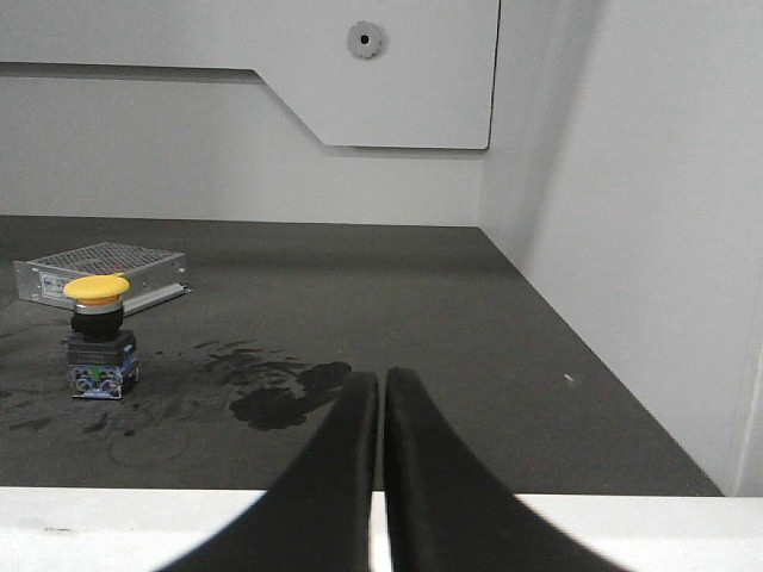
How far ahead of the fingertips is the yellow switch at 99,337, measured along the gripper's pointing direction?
24.1 centimeters
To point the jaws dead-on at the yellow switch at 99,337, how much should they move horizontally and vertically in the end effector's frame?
left: 17.8 centimeters, down: 11.0 centimeters
